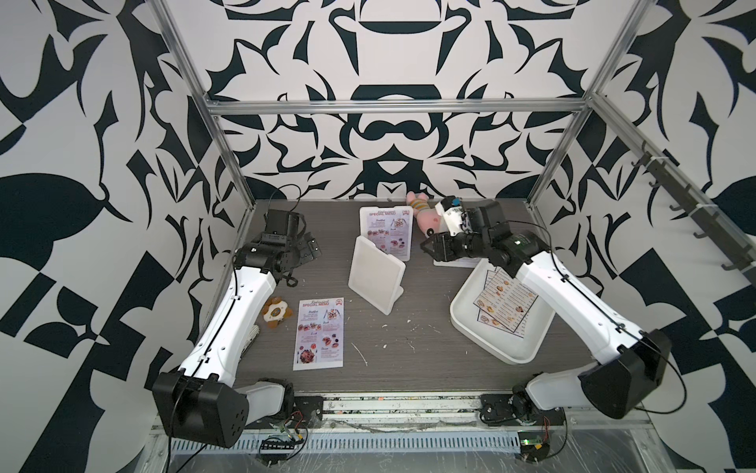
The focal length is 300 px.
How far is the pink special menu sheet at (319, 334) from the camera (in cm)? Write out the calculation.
Edge pixels: (295, 334), (343, 334)
Physical span ≈ 14.3 cm
Span in pixels = 343 − 295 = 48 px
Distance = focal length × physical span / span in pixels = 300 × 14.3 / 48 = 89.4 cm
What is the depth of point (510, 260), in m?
0.539
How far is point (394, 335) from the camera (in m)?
0.888
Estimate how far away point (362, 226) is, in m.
0.949
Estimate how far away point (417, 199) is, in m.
1.155
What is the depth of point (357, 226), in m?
0.950
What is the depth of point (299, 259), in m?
0.702
